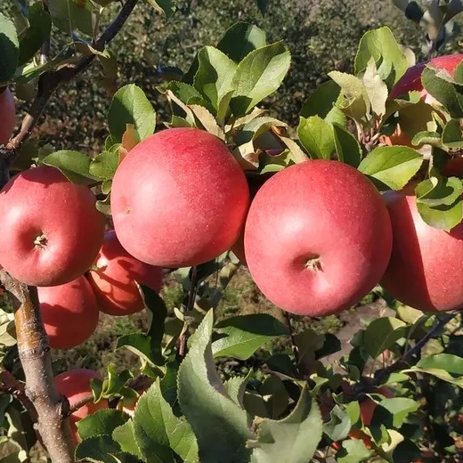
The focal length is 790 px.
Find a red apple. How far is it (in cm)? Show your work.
Location: (317, 239)
Edges: (301, 313), (335, 162)
Size in the image = sqrt((335 - 301)^2 + (313 - 162)^2) = 155 px
True size ≈ 8.1 cm
Distance from the camera = focal length * true size / size in the image = 790 * 8.1 / 155 = 41.3 cm
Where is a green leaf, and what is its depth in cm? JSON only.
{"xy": [214, 410], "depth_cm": 37.5}
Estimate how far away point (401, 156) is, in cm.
41.4
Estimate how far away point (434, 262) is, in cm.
42.8
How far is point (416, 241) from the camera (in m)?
0.436
